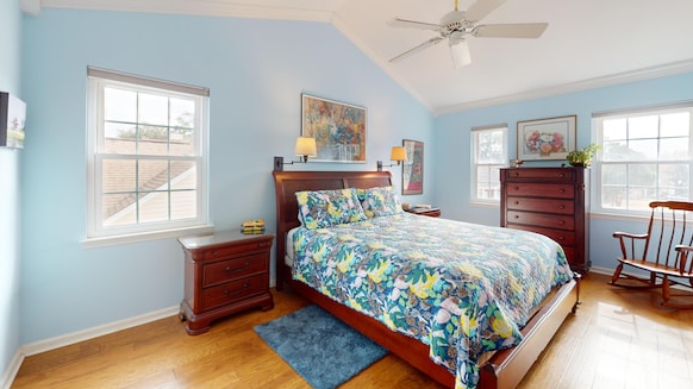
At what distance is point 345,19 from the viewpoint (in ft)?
12.2

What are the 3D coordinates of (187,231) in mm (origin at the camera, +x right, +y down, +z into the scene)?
(-1438, 333, 2636)

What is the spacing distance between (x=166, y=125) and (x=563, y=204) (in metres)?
4.45

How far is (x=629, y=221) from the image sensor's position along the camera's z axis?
12.4 ft

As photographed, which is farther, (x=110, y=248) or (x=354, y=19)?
(x=354, y=19)

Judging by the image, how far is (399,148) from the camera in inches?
168

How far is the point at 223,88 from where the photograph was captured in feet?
9.29

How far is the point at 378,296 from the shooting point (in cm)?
192

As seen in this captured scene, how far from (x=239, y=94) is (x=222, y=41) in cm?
50

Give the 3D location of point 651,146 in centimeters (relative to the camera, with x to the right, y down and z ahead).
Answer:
(359, -56, 368)

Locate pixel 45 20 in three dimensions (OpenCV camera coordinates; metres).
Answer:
(-2.07, -1.19, 1.99)

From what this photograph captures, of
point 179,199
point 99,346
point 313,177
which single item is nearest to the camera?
point 99,346

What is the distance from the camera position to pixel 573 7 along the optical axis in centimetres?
294

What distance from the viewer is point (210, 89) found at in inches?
108

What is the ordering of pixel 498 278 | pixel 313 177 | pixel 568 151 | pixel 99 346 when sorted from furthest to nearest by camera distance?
1. pixel 568 151
2. pixel 313 177
3. pixel 99 346
4. pixel 498 278

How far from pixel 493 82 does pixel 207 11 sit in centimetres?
373

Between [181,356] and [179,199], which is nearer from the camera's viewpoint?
[181,356]

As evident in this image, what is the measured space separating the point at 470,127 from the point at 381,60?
6.32ft

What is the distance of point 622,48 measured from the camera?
10.9ft

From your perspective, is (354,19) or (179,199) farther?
(354,19)

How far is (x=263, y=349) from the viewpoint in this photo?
6.92 ft

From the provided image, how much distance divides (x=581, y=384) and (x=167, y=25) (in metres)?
3.96

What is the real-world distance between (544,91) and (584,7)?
1.48 metres
